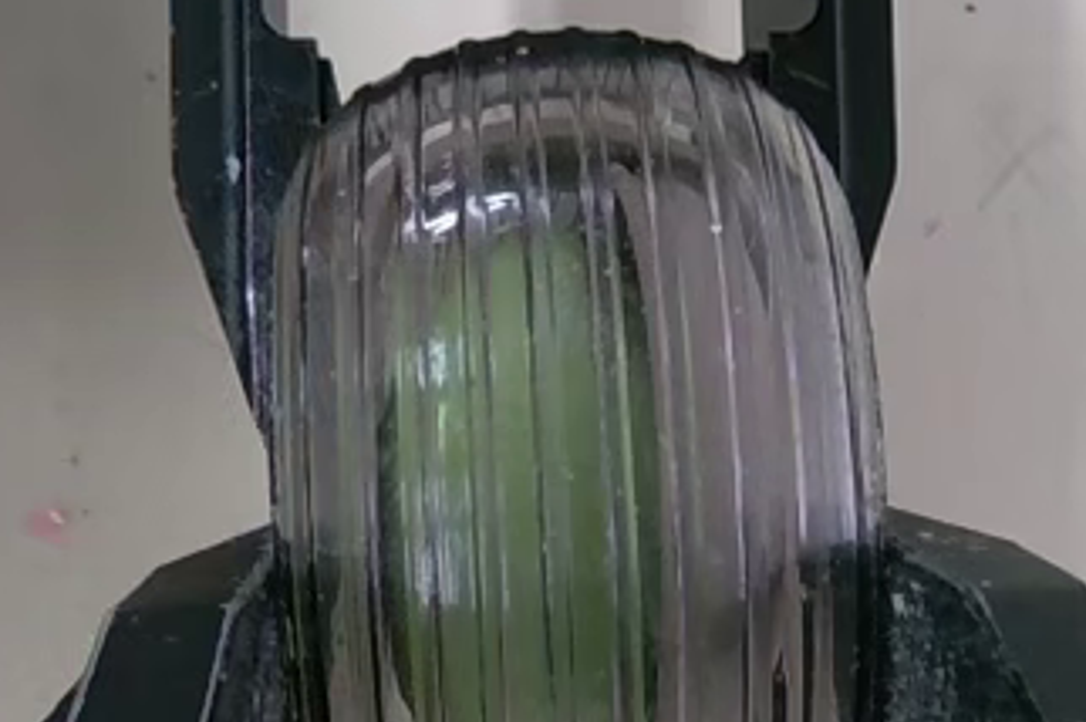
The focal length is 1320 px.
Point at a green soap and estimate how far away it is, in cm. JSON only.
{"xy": [521, 467], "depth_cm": 8.6}
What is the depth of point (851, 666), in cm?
9.1
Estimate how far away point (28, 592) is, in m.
0.187
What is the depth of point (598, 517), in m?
0.085
